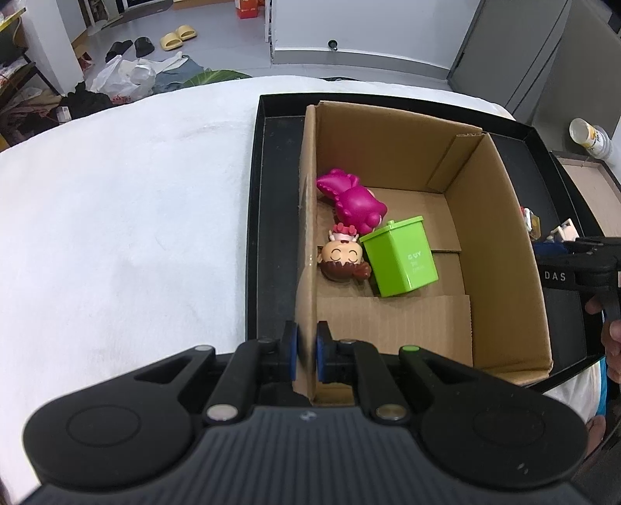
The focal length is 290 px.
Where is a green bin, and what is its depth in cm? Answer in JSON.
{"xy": [404, 256], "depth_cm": 19.7}
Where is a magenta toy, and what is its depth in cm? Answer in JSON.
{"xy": [351, 200], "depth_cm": 22.7}
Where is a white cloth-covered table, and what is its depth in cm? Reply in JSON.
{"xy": [116, 218], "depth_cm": 26.0}
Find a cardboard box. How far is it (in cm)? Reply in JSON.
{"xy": [501, 249], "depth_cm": 18.5}
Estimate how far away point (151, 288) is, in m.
0.23
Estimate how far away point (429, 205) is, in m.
0.27
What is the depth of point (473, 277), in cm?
22.6
